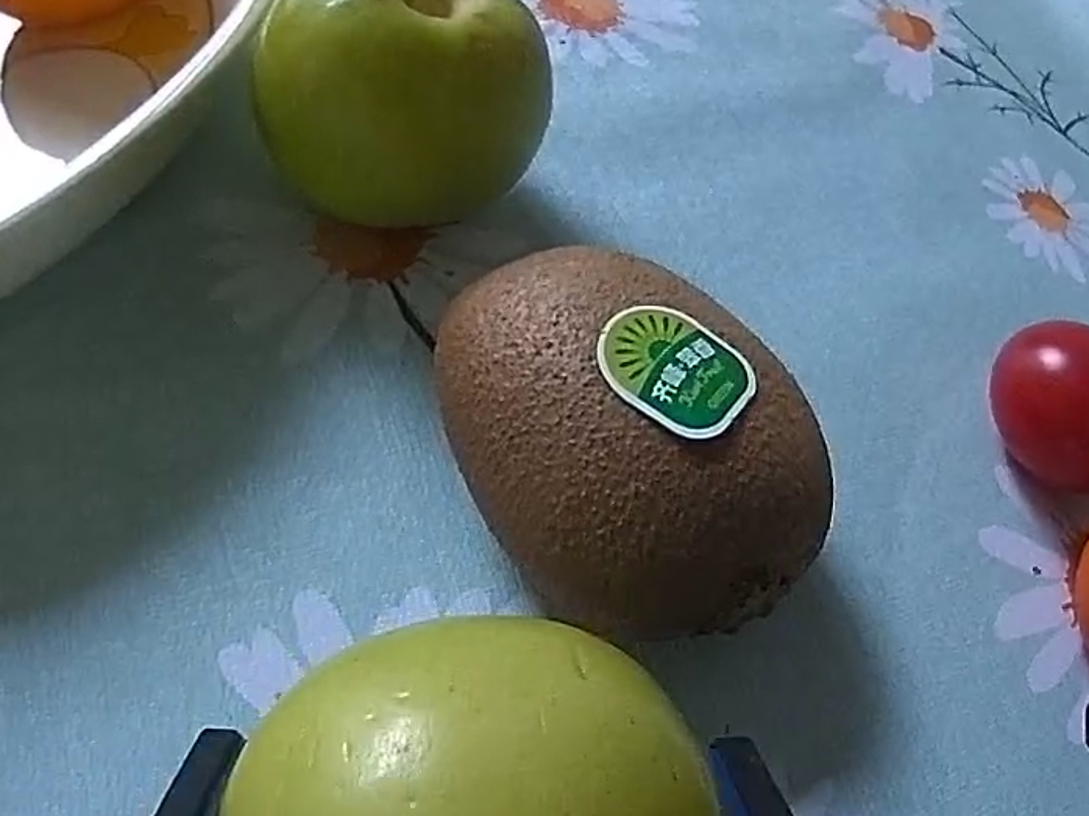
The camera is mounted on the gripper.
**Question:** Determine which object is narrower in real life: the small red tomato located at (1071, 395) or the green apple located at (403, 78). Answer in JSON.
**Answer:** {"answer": "small red tomato"}

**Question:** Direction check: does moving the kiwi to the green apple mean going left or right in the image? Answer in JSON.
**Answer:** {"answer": "left"}

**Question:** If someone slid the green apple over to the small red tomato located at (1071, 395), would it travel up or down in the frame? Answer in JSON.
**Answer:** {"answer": "down"}

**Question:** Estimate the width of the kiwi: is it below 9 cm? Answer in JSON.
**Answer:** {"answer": true}

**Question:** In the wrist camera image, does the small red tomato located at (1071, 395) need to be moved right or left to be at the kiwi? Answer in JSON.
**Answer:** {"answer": "left"}

